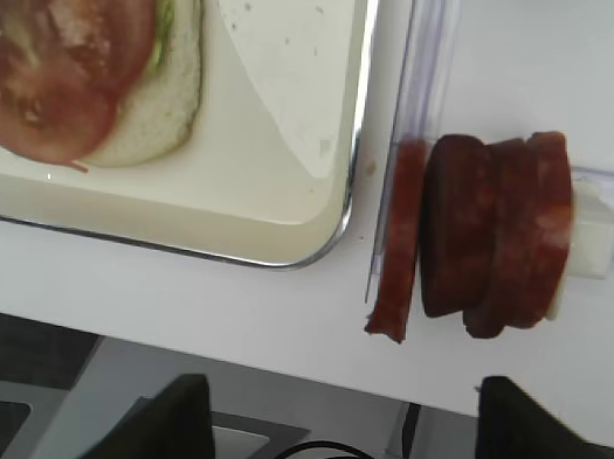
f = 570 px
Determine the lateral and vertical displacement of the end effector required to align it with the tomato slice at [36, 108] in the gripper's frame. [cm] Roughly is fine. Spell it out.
Left: eleven centimetres, then up: five centimetres
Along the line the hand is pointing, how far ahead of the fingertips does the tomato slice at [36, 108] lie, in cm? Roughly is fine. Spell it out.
Twelve centimetres
